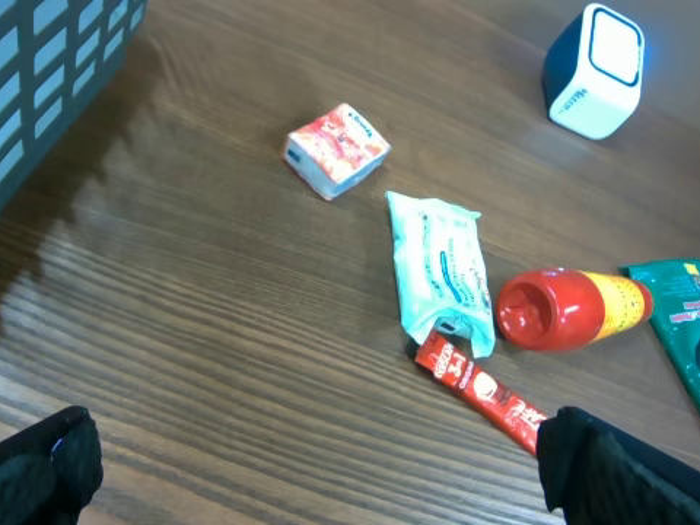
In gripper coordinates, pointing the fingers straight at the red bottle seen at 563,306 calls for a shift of 6.3 inches right and 3.7 inches down.
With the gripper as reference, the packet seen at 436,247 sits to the right.
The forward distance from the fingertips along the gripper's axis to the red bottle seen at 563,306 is 8.0 inches.
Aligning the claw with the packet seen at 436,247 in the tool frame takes 3.1 inches right and 2.6 inches down.
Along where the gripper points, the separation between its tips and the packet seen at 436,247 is 9.3 inches.
